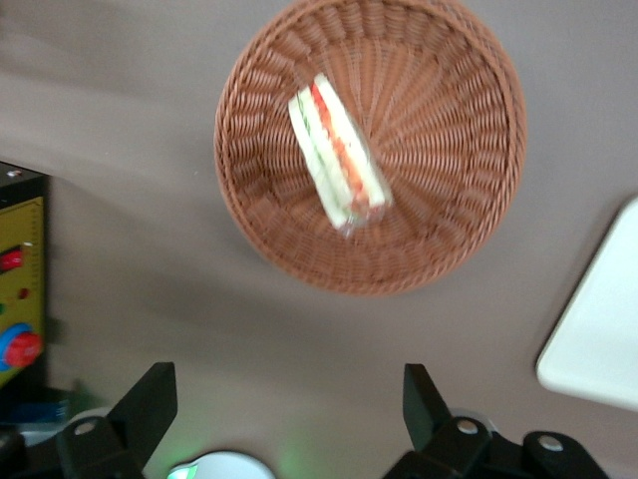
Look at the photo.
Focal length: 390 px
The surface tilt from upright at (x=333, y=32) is 32 degrees.
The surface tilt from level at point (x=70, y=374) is 0 degrees.
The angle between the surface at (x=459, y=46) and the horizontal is 65 degrees.
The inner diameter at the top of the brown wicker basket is 11 inches.
